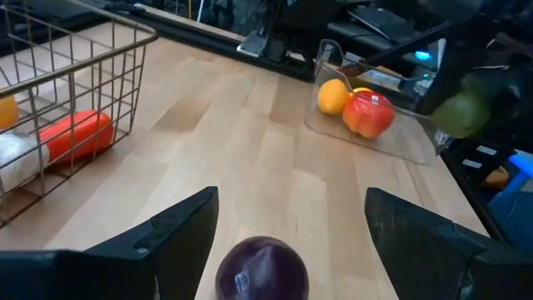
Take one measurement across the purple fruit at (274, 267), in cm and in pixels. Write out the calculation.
Real span ≈ 6.7 cm
Edges: (218, 267), (306, 267)
Apparent span = 306 − 218 = 88 px
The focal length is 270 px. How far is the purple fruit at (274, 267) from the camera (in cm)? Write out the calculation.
Depth = focal length × real span ÷ apparent span = 270 × 6.7 ÷ 88 = 20.6 cm
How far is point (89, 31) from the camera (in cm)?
52.2
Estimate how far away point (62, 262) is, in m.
0.04
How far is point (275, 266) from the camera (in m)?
0.19
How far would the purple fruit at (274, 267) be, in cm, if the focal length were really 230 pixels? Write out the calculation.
Depth = focal length × real span ÷ apparent span = 230 × 6.7 ÷ 88 = 17.5 cm
